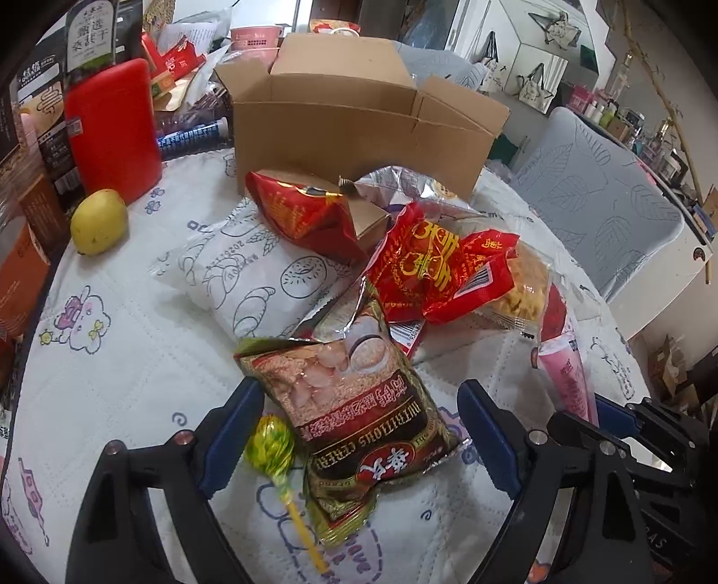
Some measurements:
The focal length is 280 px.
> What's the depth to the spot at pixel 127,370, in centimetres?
roughly 11.5 cm
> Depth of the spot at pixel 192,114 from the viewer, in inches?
roughly 10.4 in
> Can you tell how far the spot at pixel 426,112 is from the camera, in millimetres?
roughly 322 mm
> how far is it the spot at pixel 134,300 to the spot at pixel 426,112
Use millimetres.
roughly 414 mm
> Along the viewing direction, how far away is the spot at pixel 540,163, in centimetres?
roughly 51.9 cm
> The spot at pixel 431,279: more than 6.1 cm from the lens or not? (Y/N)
Y
